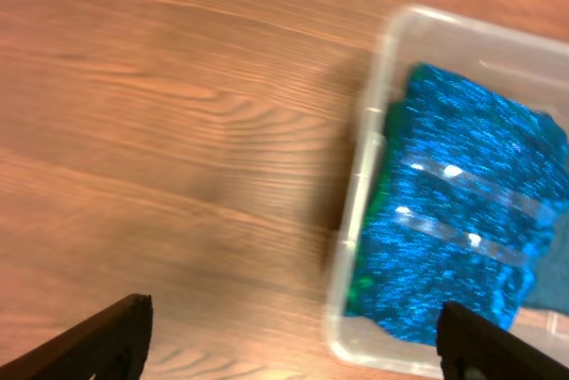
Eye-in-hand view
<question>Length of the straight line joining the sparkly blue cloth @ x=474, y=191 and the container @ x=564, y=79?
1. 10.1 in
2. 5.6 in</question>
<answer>2. 5.6 in</answer>
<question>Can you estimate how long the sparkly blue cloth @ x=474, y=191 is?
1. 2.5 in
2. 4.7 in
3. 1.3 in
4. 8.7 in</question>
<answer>4. 8.7 in</answer>
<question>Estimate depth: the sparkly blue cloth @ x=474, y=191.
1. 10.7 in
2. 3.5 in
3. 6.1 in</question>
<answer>1. 10.7 in</answer>
